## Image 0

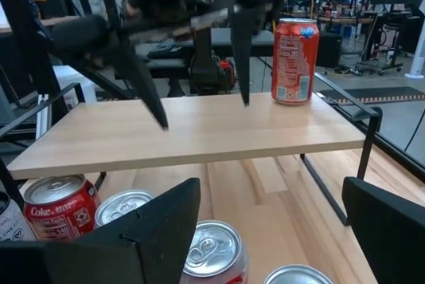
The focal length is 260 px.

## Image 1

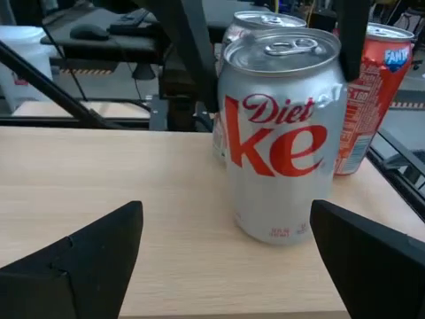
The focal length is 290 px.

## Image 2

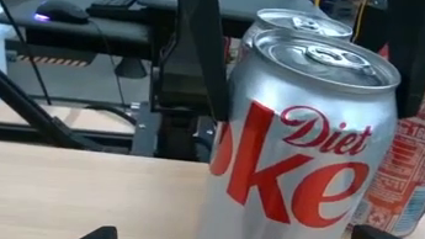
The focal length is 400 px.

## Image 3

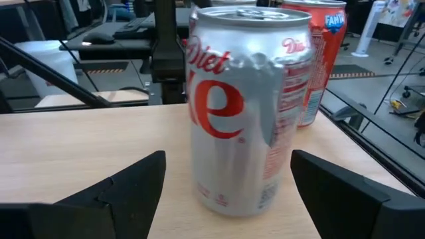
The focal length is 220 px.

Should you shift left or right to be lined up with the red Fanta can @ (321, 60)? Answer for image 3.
right
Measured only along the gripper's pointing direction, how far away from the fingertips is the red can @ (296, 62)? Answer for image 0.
approximately 29.0 centimeters
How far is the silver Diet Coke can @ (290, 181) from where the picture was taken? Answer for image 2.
approximately 14.4 centimeters
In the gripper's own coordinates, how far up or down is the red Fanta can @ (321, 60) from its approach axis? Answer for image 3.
3.9 centimeters up
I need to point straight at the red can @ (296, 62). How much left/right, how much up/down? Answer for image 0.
5.5 centimeters to the right / 3.2 centimeters up
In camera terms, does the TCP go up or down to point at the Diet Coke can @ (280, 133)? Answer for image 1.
up
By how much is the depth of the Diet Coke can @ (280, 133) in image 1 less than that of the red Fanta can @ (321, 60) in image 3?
5.6 centimeters
